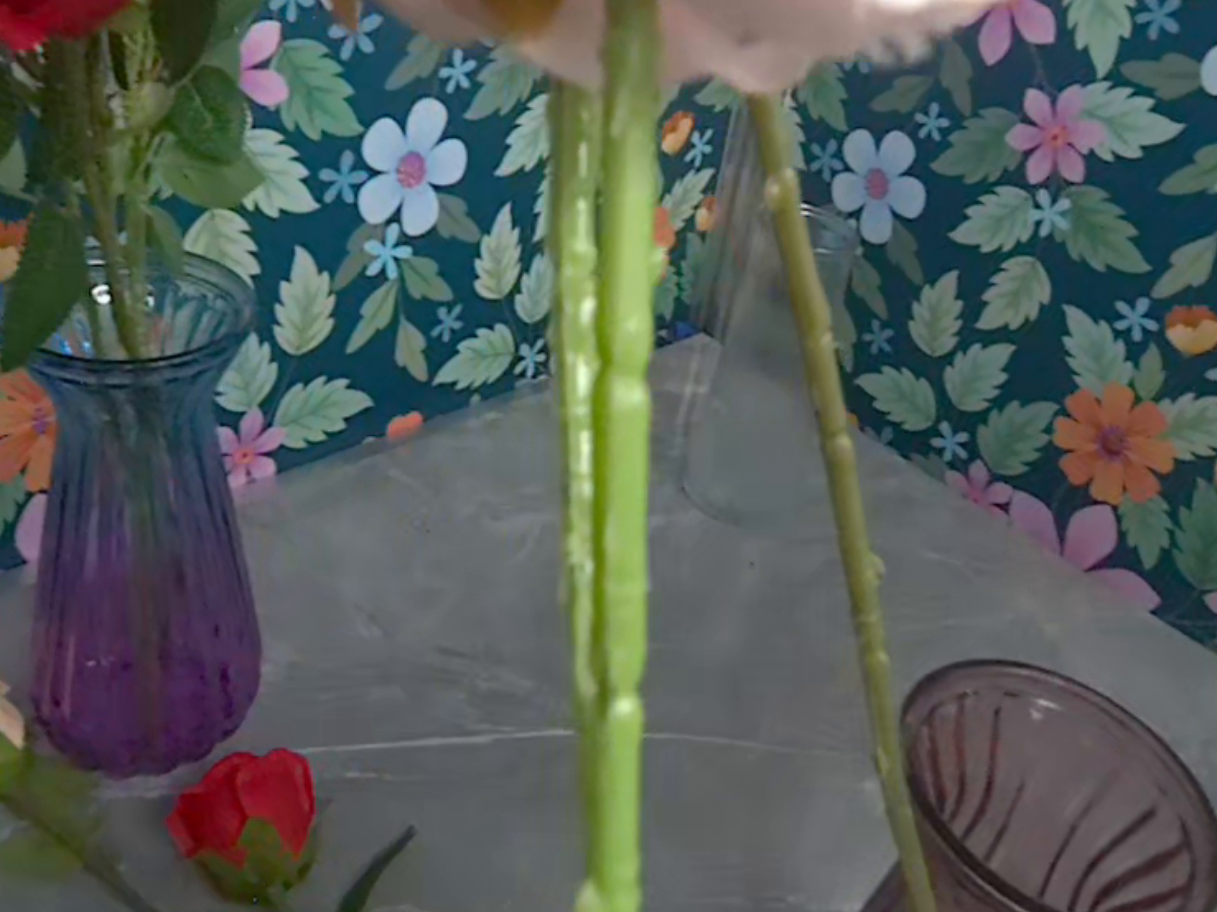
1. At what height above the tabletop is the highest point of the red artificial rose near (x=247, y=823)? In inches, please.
1.8 inches
